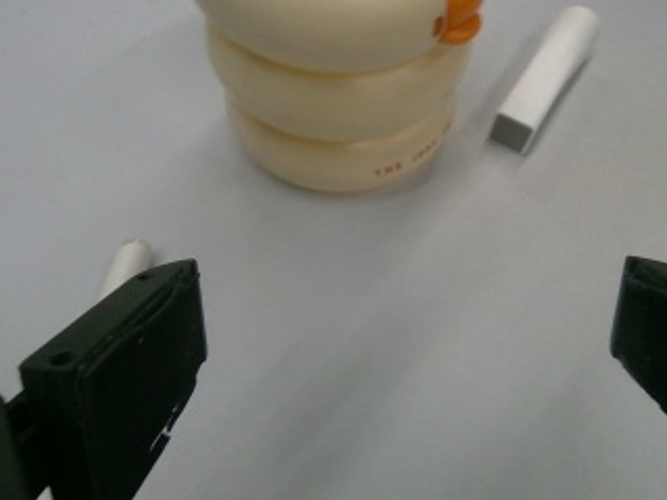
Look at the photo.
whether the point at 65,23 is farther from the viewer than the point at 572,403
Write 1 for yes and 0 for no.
1
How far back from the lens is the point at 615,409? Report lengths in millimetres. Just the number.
158
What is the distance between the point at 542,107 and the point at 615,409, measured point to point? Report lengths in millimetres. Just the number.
131
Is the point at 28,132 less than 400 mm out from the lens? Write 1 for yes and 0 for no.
1
